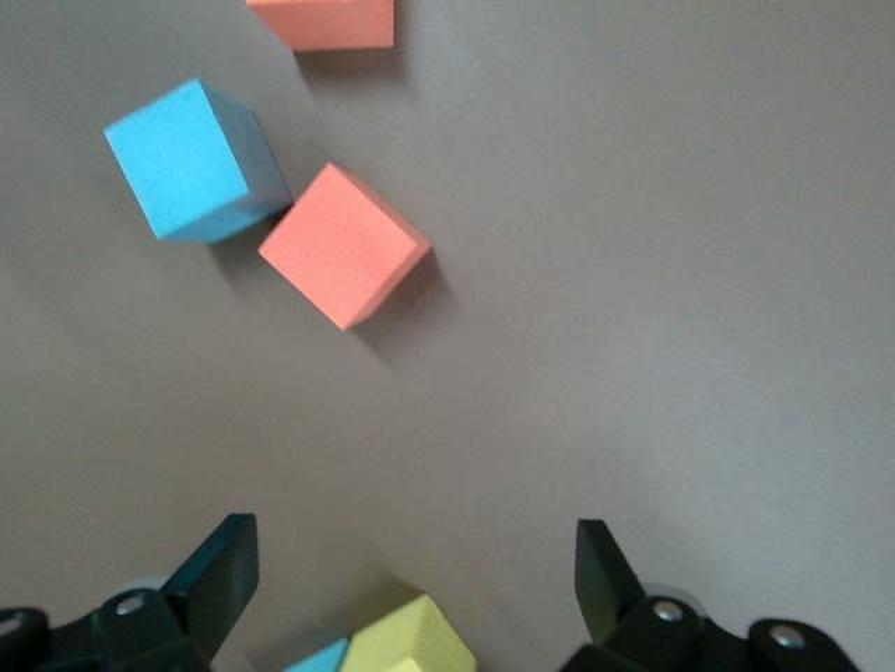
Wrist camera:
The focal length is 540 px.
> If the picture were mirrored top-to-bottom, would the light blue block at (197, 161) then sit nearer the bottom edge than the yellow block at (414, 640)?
Yes
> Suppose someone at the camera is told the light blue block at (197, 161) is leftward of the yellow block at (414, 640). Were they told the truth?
Yes
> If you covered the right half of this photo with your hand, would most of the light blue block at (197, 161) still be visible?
Yes
